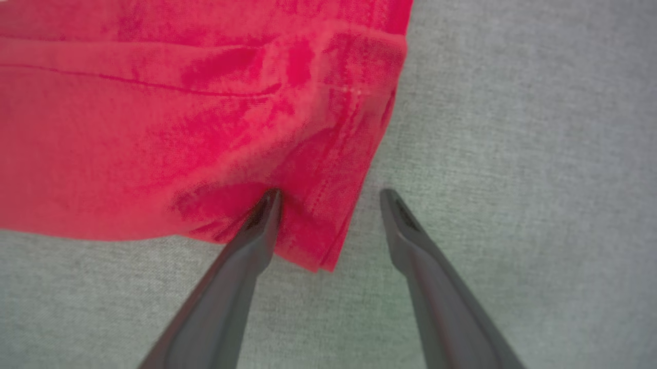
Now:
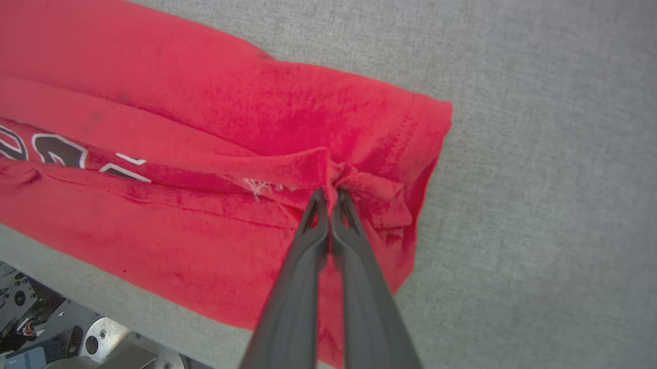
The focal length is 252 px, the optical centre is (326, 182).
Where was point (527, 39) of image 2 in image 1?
[519, 76]
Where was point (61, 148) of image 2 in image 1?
out of view
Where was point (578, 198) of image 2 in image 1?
[563, 257]
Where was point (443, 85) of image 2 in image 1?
[422, 151]
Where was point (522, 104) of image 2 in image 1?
[512, 163]
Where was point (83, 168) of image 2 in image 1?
out of view
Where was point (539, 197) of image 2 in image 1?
[526, 264]
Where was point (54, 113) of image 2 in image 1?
out of view
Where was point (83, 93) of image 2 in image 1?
out of view
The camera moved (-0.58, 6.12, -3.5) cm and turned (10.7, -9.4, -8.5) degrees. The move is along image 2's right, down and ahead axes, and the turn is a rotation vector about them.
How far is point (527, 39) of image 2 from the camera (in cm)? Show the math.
Match in image 1: (519, 76)
Lens distortion: too large to triangulate
Depth ≈ 12.3 cm
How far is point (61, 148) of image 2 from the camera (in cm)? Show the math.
Match in image 1: out of view, so can't triangulate
Depth ≈ 14.0 cm
